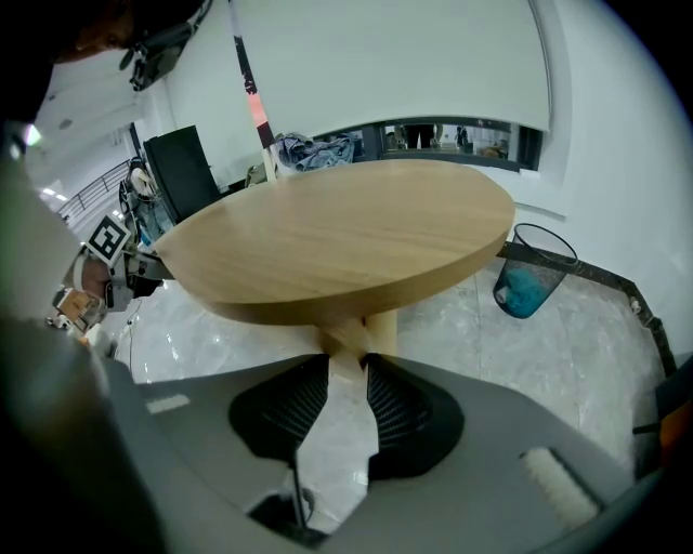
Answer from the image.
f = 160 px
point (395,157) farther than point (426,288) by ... 77.5 centimetres
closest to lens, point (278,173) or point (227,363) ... point (227,363)
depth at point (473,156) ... 63.1 centimetres
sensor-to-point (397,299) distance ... 6.1 centimetres
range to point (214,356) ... 50.0 centimetres
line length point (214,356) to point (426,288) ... 79.2 centimetres
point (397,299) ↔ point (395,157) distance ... 107.8 centimetres
